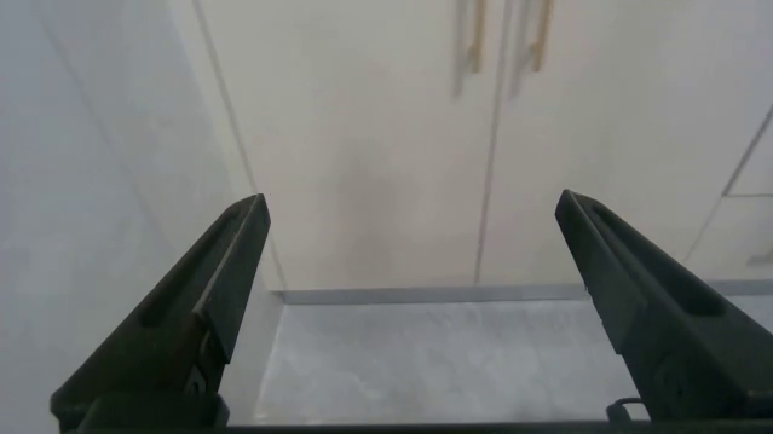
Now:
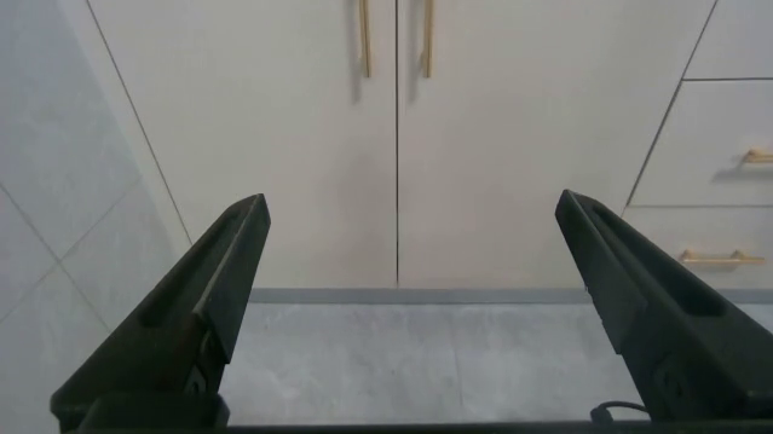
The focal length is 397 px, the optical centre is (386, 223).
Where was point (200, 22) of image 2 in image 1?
[309, 18]
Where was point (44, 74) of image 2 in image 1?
[159, 74]
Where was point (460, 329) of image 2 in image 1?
[533, 325]
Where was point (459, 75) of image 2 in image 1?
[564, 68]
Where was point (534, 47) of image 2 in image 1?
[644, 38]
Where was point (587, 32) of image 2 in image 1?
[702, 20]
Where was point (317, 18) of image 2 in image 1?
[429, 12]
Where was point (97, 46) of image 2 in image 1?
[201, 46]
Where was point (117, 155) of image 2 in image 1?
[212, 155]
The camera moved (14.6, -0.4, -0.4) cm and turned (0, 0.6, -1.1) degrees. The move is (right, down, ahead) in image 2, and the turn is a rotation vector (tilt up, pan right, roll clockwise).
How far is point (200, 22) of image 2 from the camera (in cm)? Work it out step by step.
Same point in image 1: (309, 18)
Lens distortion: small
With the camera's turn undone = (309, 18) rotated by (0, -0.6, 1.1) degrees = (309, 16)
Parallax in x = 309 - 200 = 109 px
Pixels from centre = 309 - 386 = -77 px
Depth = (focal length * move right - pixels from centre * move ahead) / parallax = (397 * 14.6 - (-77) * (-0.4)) / 109 = (5796.2 - 30.8) / 109 = 5765.4 / 109 = 52.9 cm
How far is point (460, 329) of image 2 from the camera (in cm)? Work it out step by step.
Same point in image 1: (533, 325)
Lens distortion: small
With the camera's turn undone = (533, 325) rotated by (0, -0.6, 1.1) degrees = (526, 327)
Parallax in x = 526 - 460 = 66 px
Pixels from centre = 526 - 386 = 140 px
Depth = (focal length * move right - pixels from centre * move ahead) / parallax = (397 * 14.6 - 140 * (-0.4)) / 66 = (5796.2 - (-56)) / 66 = 5852.2 / 66 = 88.7 cm
